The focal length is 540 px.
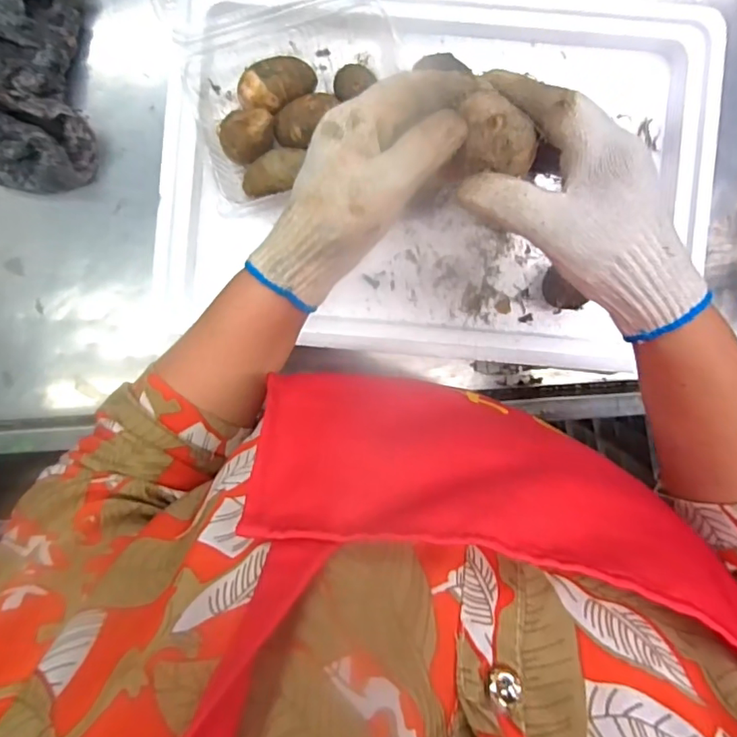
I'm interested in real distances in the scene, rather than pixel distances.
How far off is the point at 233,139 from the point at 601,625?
383mm

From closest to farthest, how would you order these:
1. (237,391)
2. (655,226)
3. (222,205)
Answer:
(655,226), (237,391), (222,205)

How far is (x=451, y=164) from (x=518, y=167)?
36mm

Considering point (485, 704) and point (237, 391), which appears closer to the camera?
point (485, 704)

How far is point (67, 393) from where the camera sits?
1.573 feet

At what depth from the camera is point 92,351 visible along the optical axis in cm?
48.0

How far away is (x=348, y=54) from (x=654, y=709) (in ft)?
1.499

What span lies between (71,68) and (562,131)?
42.0 cm

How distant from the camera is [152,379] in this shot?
1.046ft

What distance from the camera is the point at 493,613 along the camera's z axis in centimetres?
20.5

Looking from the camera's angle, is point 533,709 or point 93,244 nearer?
point 533,709

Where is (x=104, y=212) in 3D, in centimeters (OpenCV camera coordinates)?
(-23.8, -14.1, 46.0)

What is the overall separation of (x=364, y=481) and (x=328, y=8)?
35.5 centimetres

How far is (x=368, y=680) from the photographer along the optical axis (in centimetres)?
18.6

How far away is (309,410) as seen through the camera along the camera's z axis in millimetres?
273

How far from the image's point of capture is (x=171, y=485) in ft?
1.028

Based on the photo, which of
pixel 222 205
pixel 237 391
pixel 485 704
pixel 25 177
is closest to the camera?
pixel 485 704

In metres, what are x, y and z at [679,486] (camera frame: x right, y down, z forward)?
(0.179, 0.065, 0.332)

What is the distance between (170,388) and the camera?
31.1 cm

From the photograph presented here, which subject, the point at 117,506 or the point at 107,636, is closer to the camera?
the point at 107,636

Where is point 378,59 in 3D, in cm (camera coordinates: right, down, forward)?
(0.8, -26.1, 42.1)

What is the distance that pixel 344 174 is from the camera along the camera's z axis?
273 millimetres

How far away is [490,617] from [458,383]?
0.303 meters
